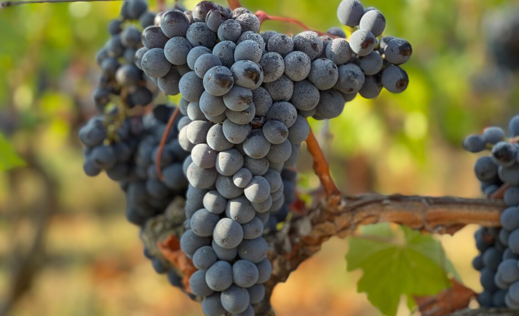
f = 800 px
**Which would the camera see as farther away: the grape cluster at [138, 167] or the reddish stem at [288, 20]?
a) the reddish stem
b) the grape cluster**
b) the grape cluster

**How far does the camera sit from the single grape at [323, 73]?
a) 12.7 inches
b) 7.0 inches
c) 3.9 inches**
a) 12.7 inches

**quick q: the spot at [174, 48] under 5 inches from the cam?
a) No
b) Yes**
a) No

**Is the camera closer to the spot at [326, 48] than to the spot at [128, 86]?
a) Yes
b) No**
a) Yes

**The spot at [242, 194] — depth?
a) 13.0 inches
b) 26.8 inches**
a) 13.0 inches

**In three-dimensional space, how far apart are the grape cluster at [138, 167] and the spot at [326, 48]?
a) 8.1 inches
b) 5.2 inches**
b) 5.2 inches

**Between the reddish stem at [288, 20] and the single grape at [323, 73], what's the distance?
a) 1.5 inches
b) 0.5 inches
c) 0.9 inches**
a) 1.5 inches

